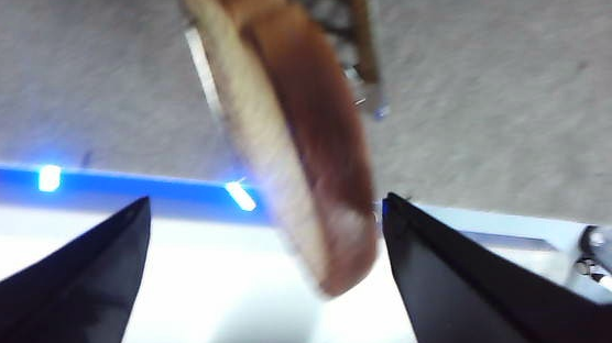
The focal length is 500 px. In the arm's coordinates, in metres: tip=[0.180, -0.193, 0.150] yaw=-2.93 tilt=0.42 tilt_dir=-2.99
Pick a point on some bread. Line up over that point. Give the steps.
Bread: pixel (281, 110)
Where the gripper would land: (150, 73)
Gap right in the picture: about 0.014 m
Gap up in the picture: about 0.022 m (measured parallel to the ground, though from here the point appears below the landing spot)
Picture right, in the arm's axes = (cos(yaw), sin(yaw)) = (cos(-2.93), sin(-2.93)) = (-0.978, -0.210)
Picture up, in the arm's axes = (-sin(yaw), cos(yaw)) = (0.210, -0.978)
Move = gap right * picture right + gap up * picture up = 0.014 * (-0.978, -0.210) + 0.022 * (0.210, -0.978) = (-0.009, -0.024) m
Target = tip + move = (0.180, -0.193) + (-0.009, -0.024) = (0.171, -0.217) m
Distance to move = sqrt((-0.009)^2 + (-0.024)^2) = 0.026 m
Already lined up (within 0.02 m)? 0.026 >= 0.02, so no
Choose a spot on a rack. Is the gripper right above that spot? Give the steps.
Rack: pixel (354, 11)
Where the gripper would land: (150, 73)
Gap right in the picture: about 0.113 m
Gap up in the picture: about 0.022 m
Picture right, in the arm's axes = (cos(yaw), sin(yaw)) = (cos(-2.93), sin(-2.93)) = (-0.978, -0.210)
Picture up, in the arm's axes = (-sin(yaw), cos(yaw)) = (0.210, -0.978)
Move = gap right * picture right + gap up * picture up = 0.113 * (-0.978, -0.210) + 0.022 * (0.210, -0.978) = (-0.106, -0.045) m
Target = tip + move = (0.180, -0.193) + (-0.106, -0.045) = (0.074, -0.238) m
Distance to move = sqrt((-0.106)^2 + (-0.045)^2) = 0.115 m
Lined up (within 0.02 m)? 0.115 >= 0.02, so no
